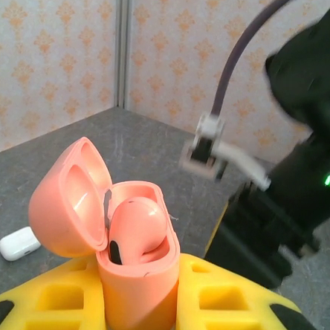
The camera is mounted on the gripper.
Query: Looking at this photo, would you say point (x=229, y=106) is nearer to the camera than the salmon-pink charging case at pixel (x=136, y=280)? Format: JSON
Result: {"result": false}
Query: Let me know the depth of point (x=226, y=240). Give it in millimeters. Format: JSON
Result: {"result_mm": 221}
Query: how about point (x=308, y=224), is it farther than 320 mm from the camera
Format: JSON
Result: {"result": false}
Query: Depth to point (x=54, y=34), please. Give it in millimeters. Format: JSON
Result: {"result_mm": 699}
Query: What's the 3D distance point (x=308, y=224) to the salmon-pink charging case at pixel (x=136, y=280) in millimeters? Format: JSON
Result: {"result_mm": 202}
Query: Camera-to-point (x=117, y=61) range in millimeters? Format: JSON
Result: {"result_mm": 918}
